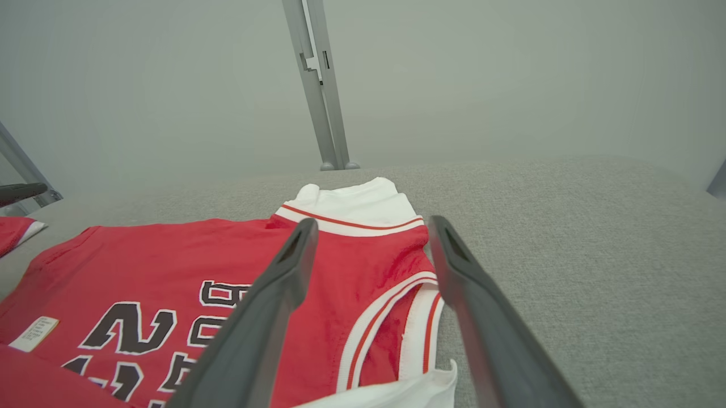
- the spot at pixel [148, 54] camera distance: 63.8 cm
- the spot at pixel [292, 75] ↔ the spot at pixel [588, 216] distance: 60.0 cm
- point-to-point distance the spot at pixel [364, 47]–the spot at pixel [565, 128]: 46.9 cm
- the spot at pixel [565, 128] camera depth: 60.8 cm
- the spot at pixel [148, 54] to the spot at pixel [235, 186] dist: 50.1 cm
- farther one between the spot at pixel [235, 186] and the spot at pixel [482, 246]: The spot at pixel [235, 186]
